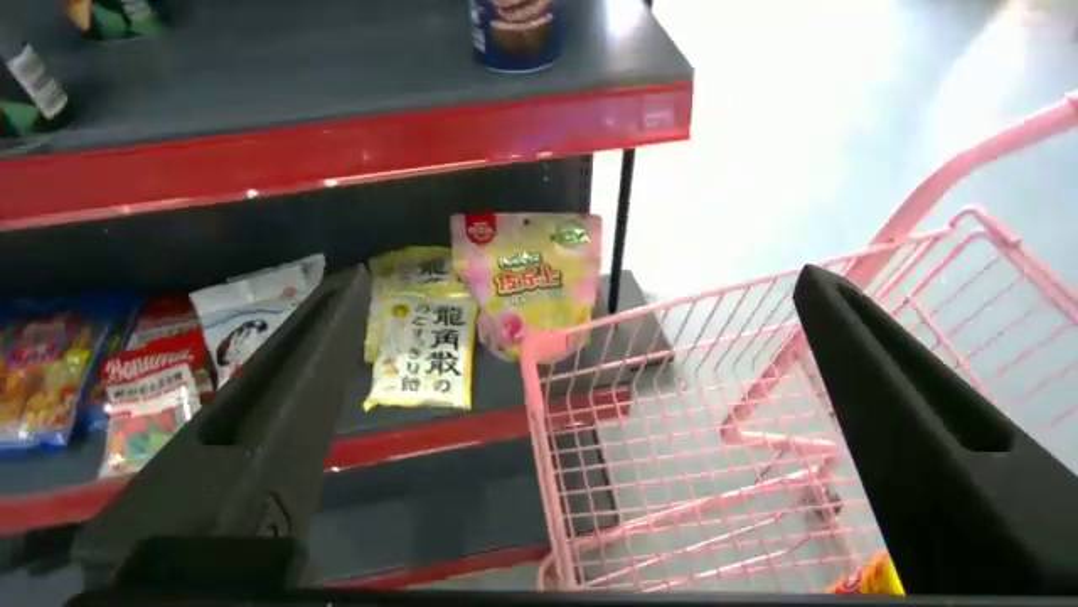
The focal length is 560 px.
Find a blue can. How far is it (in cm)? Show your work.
Pixel: (514, 24)
Opposite edges: (472, 36), (561, 36)
Apparent span = 561 - 472 = 89 px
True span ≈ 6.0 cm
Distance from the camera = focal length * true span / apparent span = 560 * 6.0 / 89 = 37.8 cm
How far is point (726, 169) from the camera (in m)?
1.77
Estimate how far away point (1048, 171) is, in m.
1.61
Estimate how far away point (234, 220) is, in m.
0.77
